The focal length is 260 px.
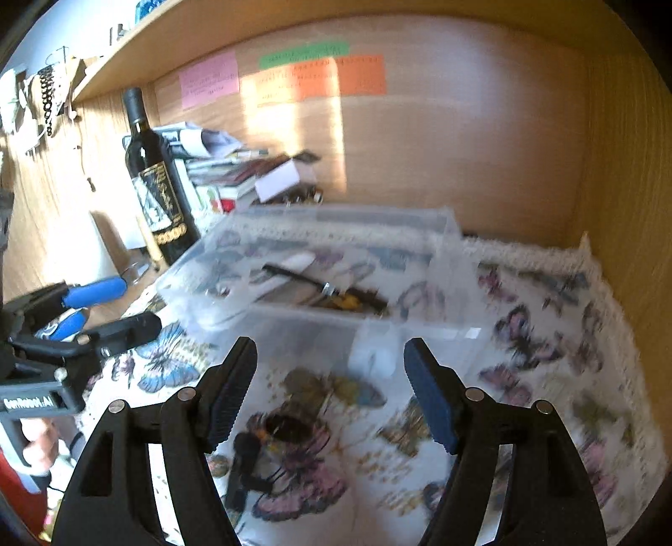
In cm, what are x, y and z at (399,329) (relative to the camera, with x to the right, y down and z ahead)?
(3.9, 2.8, 14.2)

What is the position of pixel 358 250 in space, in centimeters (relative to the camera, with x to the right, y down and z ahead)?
(3.5, -3.5, 32.6)

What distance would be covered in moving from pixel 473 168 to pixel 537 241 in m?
0.166

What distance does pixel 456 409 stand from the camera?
6.5cm

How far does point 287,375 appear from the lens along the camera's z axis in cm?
19.5

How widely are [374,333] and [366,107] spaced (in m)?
0.312

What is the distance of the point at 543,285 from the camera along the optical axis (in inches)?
9.38

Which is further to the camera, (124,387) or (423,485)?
(124,387)

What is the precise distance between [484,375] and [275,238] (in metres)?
0.299

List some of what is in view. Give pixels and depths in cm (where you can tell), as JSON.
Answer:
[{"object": "white box", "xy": [281, 179], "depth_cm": 33.8}, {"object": "white plug adapter", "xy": [373, 357], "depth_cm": 17.2}, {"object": "dark wine bottle", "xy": [155, 185], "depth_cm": 27.2}, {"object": "wooden back wall", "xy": [420, 147], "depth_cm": 31.5}, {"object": "black brush", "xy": [293, 276], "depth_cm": 27.0}, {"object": "cord", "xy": [251, 458]}]

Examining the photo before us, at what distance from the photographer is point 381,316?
236 millimetres

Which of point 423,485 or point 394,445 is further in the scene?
point 394,445

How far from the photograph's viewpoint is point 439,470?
0.408 ft

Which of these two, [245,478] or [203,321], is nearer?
[245,478]

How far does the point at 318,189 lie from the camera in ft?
1.327

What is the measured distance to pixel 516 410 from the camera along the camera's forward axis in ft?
0.194

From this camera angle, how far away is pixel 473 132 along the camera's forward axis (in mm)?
273

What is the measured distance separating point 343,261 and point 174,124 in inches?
11.98
